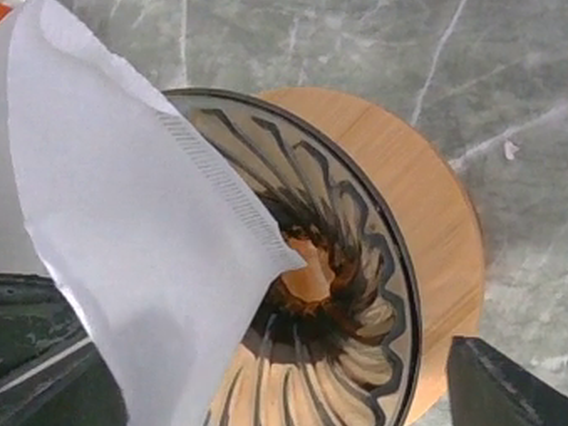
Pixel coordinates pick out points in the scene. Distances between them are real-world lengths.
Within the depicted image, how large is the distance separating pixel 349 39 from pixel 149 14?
0.117 meters

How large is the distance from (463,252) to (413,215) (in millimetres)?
19

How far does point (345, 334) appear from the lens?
22.0cm

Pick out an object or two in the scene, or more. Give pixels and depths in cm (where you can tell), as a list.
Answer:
- ribbed cone [332,312]: 23.0 cm
- filter [98,228]

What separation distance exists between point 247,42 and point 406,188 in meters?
0.198

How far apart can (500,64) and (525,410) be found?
0.275 meters

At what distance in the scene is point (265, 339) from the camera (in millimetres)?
238

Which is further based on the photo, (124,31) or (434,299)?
(124,31)

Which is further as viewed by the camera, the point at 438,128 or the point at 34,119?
the point at 438,128

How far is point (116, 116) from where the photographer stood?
0.486 feet

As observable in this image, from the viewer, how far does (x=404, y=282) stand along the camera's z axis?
15.8 centimetres

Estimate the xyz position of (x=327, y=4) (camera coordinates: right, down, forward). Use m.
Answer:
(0.022, -0.105, 0.375)

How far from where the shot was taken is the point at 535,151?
0.340m

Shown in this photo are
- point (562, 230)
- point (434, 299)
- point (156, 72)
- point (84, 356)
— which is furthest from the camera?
point (156, 72)

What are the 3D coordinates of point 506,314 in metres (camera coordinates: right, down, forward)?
(0.109, 0.049, 0.348)

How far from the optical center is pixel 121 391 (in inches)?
5.47

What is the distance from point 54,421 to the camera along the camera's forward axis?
0.106 m

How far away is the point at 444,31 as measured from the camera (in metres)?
0.353
